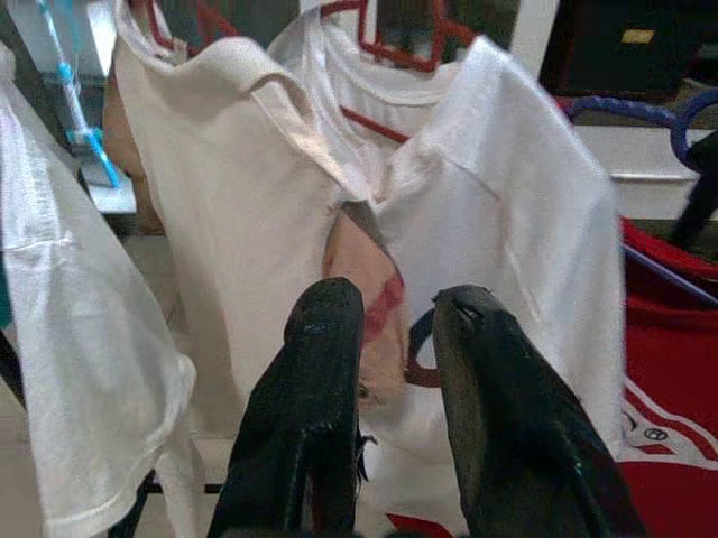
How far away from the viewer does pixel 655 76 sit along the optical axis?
864 mm

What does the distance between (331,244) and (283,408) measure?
0.675 ft

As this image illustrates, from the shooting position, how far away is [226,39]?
0.812 feet

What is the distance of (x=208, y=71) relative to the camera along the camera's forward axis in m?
0.26

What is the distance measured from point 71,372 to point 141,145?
0.874 ft

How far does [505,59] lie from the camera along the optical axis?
27.3 centimetres

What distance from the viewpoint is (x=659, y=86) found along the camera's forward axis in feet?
2.84

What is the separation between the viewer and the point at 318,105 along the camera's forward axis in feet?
1.27

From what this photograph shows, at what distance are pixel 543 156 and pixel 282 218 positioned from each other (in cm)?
16.7

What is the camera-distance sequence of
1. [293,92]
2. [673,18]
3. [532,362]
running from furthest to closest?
[673,18] → [293,92] → [532,362]

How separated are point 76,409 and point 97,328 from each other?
0.05 metres

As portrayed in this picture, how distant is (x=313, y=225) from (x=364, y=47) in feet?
0.54

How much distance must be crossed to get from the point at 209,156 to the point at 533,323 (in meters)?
0.26

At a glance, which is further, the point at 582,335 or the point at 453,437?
the point at 582,335

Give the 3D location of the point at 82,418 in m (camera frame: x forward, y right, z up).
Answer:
(0.297, -0.183, -0.098)

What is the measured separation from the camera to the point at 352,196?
23.9cm

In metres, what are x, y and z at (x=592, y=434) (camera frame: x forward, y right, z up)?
(0.062, 0.031, -0.023)

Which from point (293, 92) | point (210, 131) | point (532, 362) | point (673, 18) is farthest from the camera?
point (673, 18)

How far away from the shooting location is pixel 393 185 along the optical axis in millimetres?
356

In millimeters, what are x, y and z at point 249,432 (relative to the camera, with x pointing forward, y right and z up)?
(63, -16, -23)

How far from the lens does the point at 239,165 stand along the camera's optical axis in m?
0.30

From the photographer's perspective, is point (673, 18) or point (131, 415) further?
point (673, 18)

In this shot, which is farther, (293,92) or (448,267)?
(448,267)
